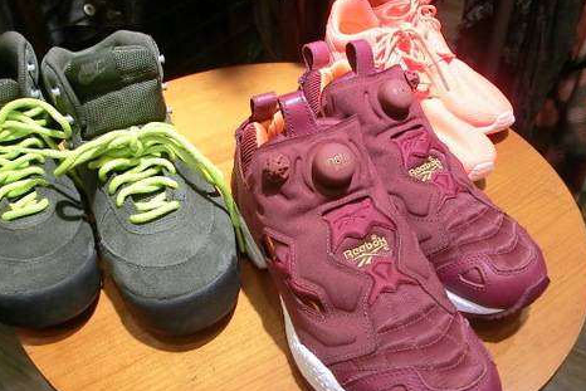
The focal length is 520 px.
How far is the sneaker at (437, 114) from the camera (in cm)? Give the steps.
Opposite edges: (325, 39), (495, 147)
True span parallel to the image plane ≈ 23.0 cm
Span in the image = √((495 - 325)² + (147 - 39)²) = 201 px
Depth = focal length × true span / span in the image = 520 × 23.0 / 201 = 59.5 cm
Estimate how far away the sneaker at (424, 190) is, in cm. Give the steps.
Opposite edges: (346, 47), (527, 304)
True span parallel to the image plane ≈ 27.8 cm
Span in the image = √((527 - 346)² + (304 - 47)²) = 314 px
Depth = focal length × true span / span in the image = 520 × 27.8 / 314 = 46.0 cm
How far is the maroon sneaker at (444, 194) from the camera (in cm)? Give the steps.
Opposite edges: (346, 47), (530, 304)
True span parallel to the image plane ≈ 28.0 cm
Span in the image = √((530 - 346)² + (304 - 47)²) = 316 px
Depth = focal length × true span / span in the image = 520 × 28.0 / 316 = 46.1 cm
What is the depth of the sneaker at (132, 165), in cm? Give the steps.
Opposite edges: (61, 47), (204, 331)
True span parallel to the image plane ≈ 28.3 cm
Span in the image = √((204 - 61)² + (331 - 47)²) = 318 px
Depth = focal length × true span / span in the image = 520 × 28.3 / 318 = 46.3 cm
